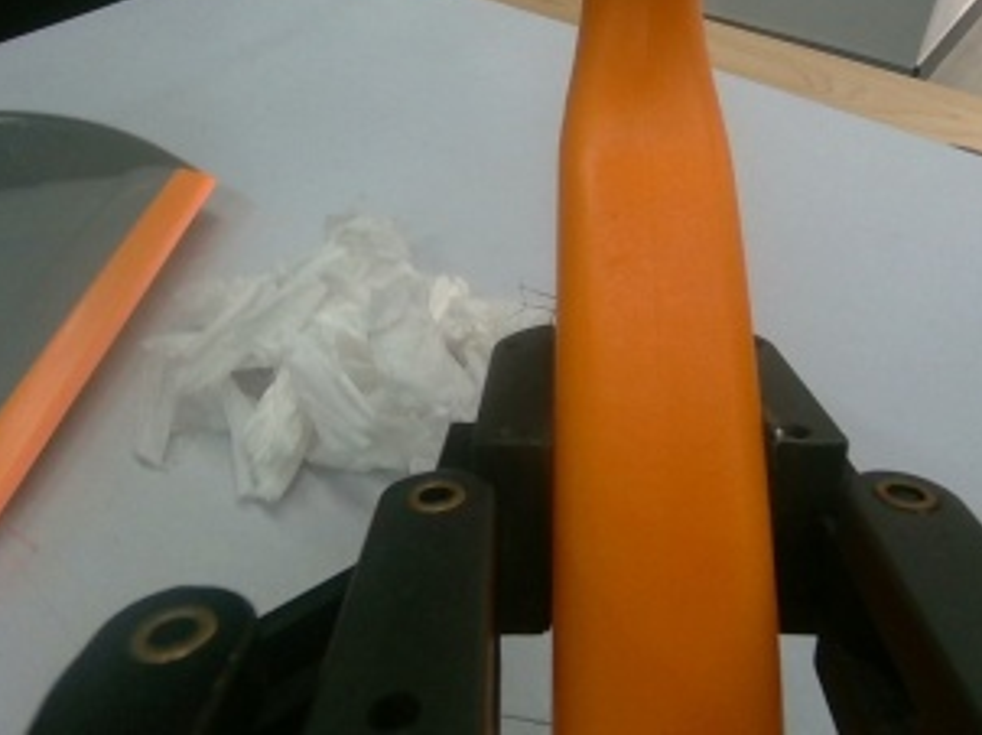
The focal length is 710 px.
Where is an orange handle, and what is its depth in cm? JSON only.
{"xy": [658, 359], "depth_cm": 7.9}
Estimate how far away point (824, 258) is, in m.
0.30
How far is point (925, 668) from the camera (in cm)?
5.3
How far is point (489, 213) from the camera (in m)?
0.32
